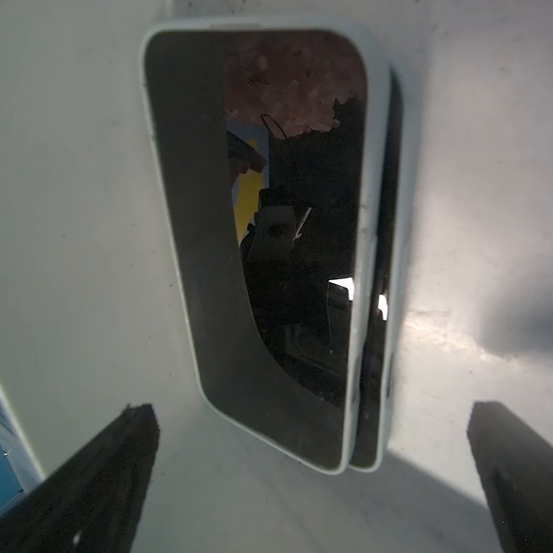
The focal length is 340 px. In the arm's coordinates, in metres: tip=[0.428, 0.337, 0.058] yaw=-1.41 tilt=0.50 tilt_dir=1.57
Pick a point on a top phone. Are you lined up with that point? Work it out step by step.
Top phone: pixel (267, 240)
Where the gripper would land: (350, 389)
Gap right in the image ≈ -0.040 m
Gap up in the image ≈ 0.037 m
Image right, in the arm's axes = (cos(yaw), sin(yaw)) = (cos(-1.41), sin(-1.41)) = (0.160, -0.987)
Image up, in the arm's axes = (-sin(yaw), cos(yaw)) = (0.987, 0.160)
Move = gap right * image right + gap up * image up = -0.040 * (0.160, -0.987) + 0.037 * (0.987, 0.160) = (0.030, 0.045) m
Target = tip + move = (0.428, 0.337) + (0.030, 0.045) = (0.458, 0.382) m
Distance to move = sqrt(0.030^2 + 0.045^2) = 0.054 m
Lined up (within 0.02 m)? 0.054 >= 0.02, so no
